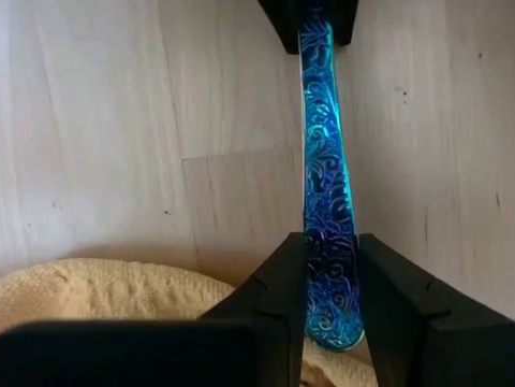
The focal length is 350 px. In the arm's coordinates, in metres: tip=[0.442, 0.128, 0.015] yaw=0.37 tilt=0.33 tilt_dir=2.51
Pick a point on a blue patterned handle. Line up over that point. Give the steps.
Blue patterned handle: at (334, 317)
Where the gripper would land: (332, 252)
Gap right in the image ≈ 0.002 m
Gap up in the image ≈ -0.018 m
Image right, in the arm's axes = (cos(yaw), sin(yaw)) = (cos(0.37), sin(0.37)) = (0.932, 0.362)
Image up, in the arm's axes = (-sin(yaw), cos(yaw)) = (-0.362, 0.932)
Move = gap right × image right + gap up × image up = 0.002 × (0.932, 0.362) + (-0.018) × (-0.362, 0.932) = (0.008, -0.016) m
Goal = tip + move = (0.442, 0.128) + (0.008, -0.016) = (0.450, 0.112) m
Length of the move = √(0.008² + (-0.016)²) = 0.018 m
Lined up already (within 0.02 m)? 0.018 < 0.02, so yes
